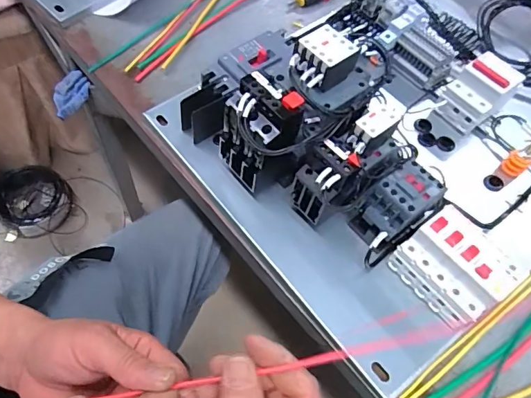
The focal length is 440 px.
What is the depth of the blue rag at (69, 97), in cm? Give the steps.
Opposite edges: (55, 112), (88, 78)
Physical span ~ 7.9 cm
Apparent span = sqrt((88 - 55)**2 + (112 - 78)**2) = 47 px
Depth = focal length * physical span / apparent span = 440 * 7.9 / 47 = 74.0 cm
